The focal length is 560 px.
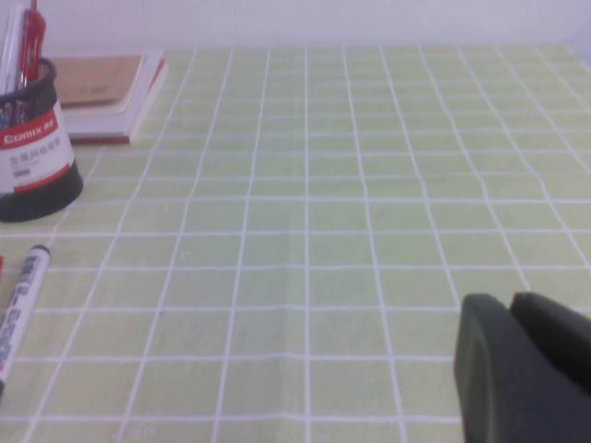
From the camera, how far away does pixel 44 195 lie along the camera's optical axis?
17.12 inches

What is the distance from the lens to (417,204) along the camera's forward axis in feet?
1.442

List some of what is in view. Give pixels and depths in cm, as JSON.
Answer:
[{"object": "pen holder", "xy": [32, 157], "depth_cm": 41.7}]

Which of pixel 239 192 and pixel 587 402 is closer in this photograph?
pixel 587 402

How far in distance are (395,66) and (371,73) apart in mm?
35

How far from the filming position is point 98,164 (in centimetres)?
50.5

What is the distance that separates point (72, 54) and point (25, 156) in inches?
11.45

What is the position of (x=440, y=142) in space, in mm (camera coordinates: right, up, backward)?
(140, 79, -518)

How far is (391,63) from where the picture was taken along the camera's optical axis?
681 mm

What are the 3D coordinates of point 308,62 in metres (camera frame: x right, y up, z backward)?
(0.026, 0.205, -0.691)

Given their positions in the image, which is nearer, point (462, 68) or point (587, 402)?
point (587, 402)

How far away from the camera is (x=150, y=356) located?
0.324 metres

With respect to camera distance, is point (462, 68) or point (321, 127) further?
point (462, 68)

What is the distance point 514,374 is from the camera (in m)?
0.081

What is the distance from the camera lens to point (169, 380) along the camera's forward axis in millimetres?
310

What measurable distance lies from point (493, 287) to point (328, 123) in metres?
0.261

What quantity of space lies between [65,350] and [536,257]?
30.9cm

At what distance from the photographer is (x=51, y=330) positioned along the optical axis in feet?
1.127
